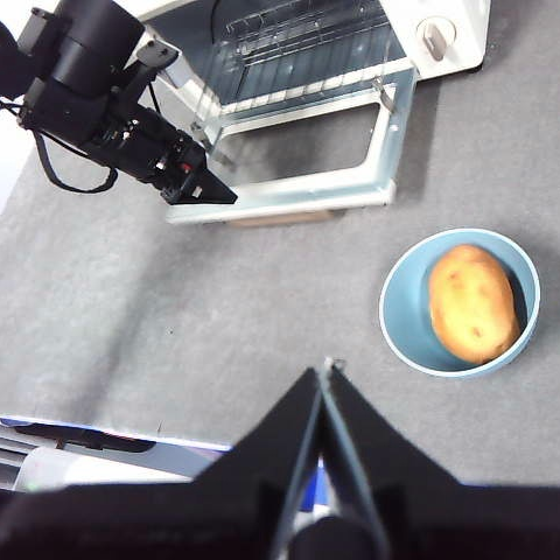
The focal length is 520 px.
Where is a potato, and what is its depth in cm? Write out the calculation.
Location: (471, 306)
Opposite edges: (430, 312), (512, 296)
Span in pixels = √((512 - 430)² + (312 - 296)²) = 84 px
Physical span ≈ 6.0 cm
Distance = focal length × physical span / span in pixels = 520 × 6.0 / 84 = 37.1 cm
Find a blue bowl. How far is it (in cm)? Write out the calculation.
Location: (404, 298)
Opposite edges: (459, 229), (459, 376)
Span in pixels = 376 - 229 = 147 px
Physical span ≈ 11.4 cm
Distance = focal length × physical span / span in pixels = 520 × 11.4 / 147 = 40.3 cm
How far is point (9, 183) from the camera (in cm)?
103.7
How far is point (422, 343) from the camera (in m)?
0.427
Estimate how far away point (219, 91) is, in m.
0.671
